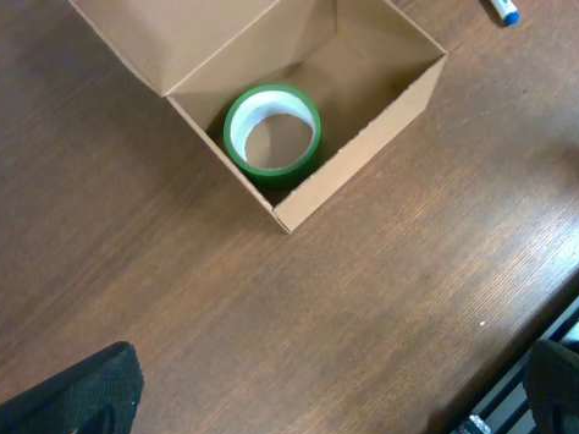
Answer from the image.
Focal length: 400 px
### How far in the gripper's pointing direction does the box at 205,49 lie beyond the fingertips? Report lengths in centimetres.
28.4

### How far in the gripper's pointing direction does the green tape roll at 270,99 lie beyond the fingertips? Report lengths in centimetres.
32.7

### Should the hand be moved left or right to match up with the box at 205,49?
left

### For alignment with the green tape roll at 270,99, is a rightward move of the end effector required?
no

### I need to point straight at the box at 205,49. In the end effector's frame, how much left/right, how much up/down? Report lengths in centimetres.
10.9 left, 5.6 up

